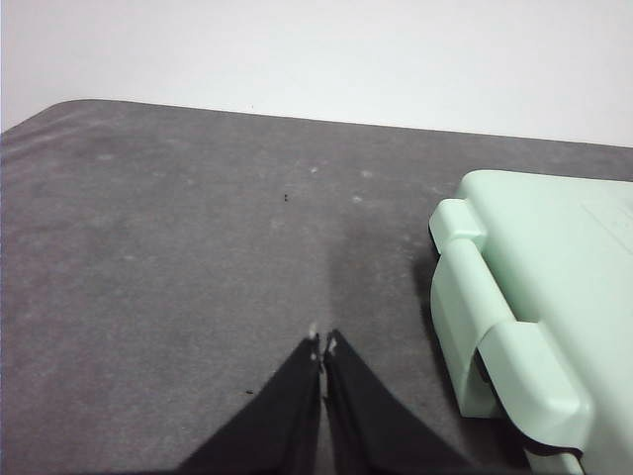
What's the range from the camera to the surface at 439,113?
around 70.4 centimetres
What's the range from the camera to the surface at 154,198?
around 43.6 centimetres
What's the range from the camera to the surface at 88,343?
around 27.3 centimetres
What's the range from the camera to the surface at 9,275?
around 31.8 centimetres
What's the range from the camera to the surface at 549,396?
around 17.4 centimetres
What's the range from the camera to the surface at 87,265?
around 33.7 centimetres
